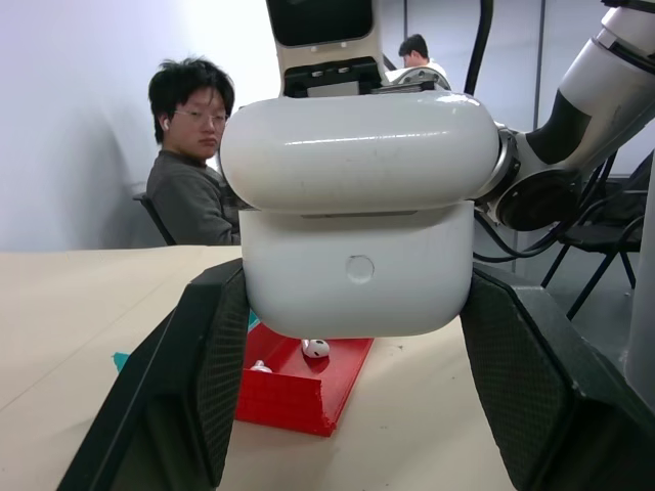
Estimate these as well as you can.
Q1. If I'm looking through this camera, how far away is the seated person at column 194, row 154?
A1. 1011 millimeters

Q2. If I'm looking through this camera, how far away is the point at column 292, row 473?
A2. 219 millimeters

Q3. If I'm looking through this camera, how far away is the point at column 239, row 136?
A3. 73 millimeters

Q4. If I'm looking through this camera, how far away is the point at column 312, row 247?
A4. 83 millimeters

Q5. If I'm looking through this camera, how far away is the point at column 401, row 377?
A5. 303 millimeters

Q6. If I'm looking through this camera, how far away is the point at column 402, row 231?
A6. 81 millimeters

